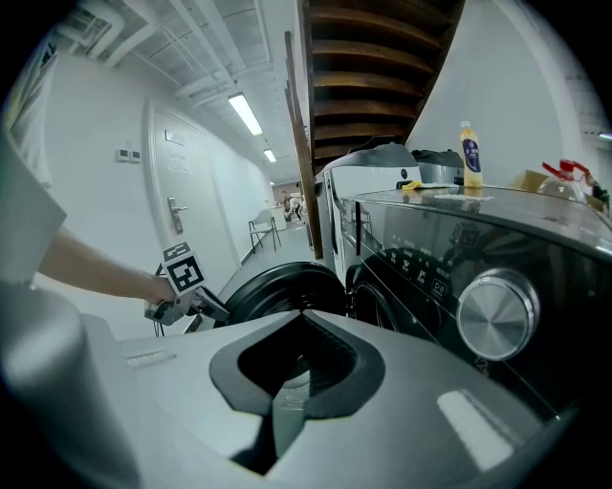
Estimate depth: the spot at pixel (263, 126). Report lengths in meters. 2.291 meters
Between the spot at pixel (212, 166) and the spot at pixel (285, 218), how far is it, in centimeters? 228.1 centimeters
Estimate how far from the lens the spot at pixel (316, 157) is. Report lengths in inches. 56.7 inches
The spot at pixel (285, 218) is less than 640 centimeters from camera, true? yes
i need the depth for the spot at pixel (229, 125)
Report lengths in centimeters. 203.5 centimeters
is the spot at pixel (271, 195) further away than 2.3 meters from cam yes
